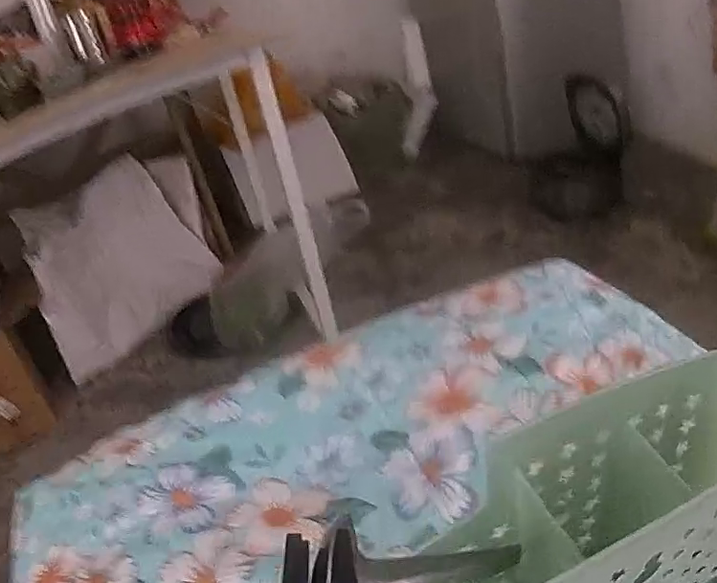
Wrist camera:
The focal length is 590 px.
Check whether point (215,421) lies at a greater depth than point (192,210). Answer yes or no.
No.
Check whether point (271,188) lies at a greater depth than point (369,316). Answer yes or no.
Yes.
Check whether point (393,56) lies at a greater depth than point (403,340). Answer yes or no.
Yes.
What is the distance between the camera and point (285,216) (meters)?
Roughly 1.92 m.
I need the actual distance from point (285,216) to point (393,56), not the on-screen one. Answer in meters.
Roughly 0.90 m.
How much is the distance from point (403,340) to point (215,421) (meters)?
Roughly 0.16 m.
